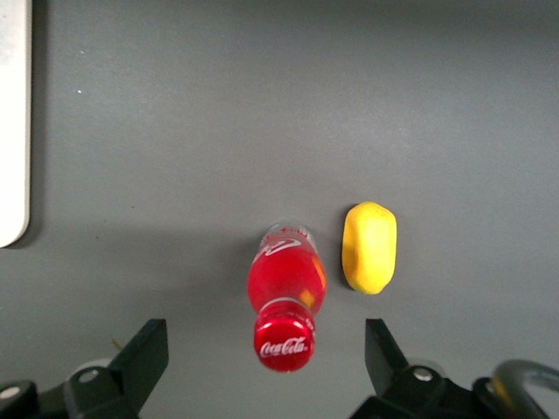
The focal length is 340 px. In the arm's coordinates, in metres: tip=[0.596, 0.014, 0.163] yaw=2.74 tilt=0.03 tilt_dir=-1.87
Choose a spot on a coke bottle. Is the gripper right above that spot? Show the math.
Coke bottle: pixel (286, 298)
Spot straight below the gripper: (262, 325)
Gap right in the picture ≈ 0.011 m
Gap up in the picture ≈ 0.009 m
Picture right, in the arm's axes = (cos(yaw), sin(yaw)) = (cos(2.74), sin(2.74)) = (-0.920, 0.391)
Picture up, in the arm's axes = (-sin(yaw), cos(yaw)) = (-0.391, -0.920)
Move = gap right · picture right + gap up · picture up = 0.011 · (-0.920, 0.391) + 0.009 · (-0.391, -0.920) = (-0.014, -0.004) m
Target = tip + move = (0.596, 0.014) + (-0.014, -0.004) = (0.582, 0.010) m
Distance to move = √((-0.014)² + (-0.004)²) = 0.015 m
Lined up (within 0.02 m)? 0.015 < 0.02, so yes
